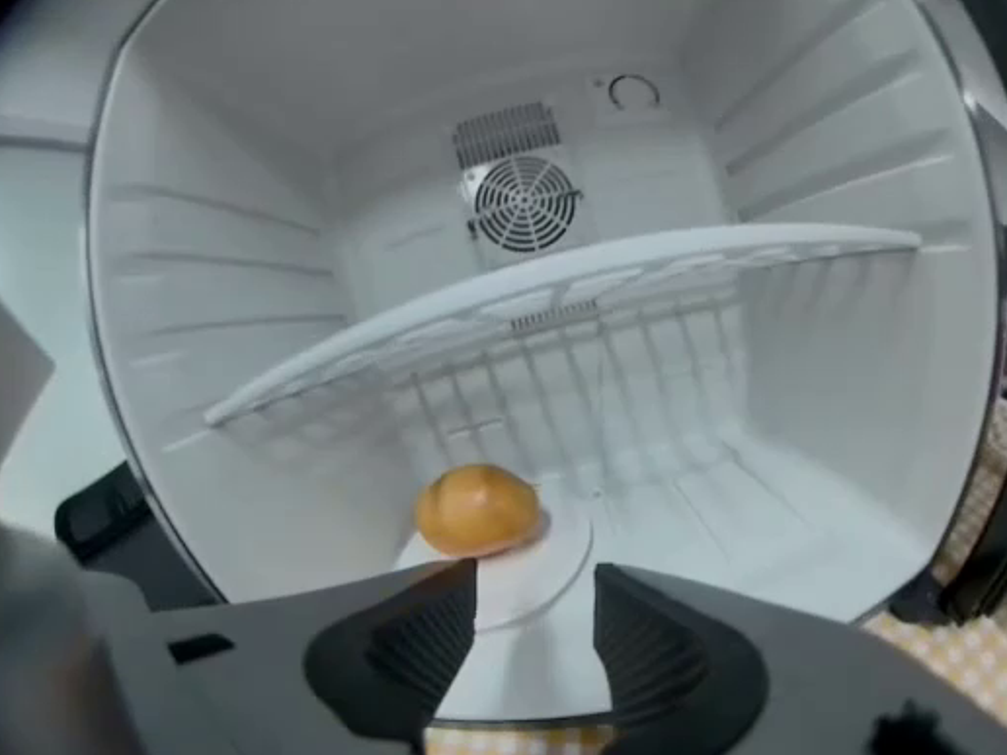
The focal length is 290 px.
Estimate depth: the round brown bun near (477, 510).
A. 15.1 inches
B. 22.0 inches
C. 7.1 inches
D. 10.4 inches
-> C
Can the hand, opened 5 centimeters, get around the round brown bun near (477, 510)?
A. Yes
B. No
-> B
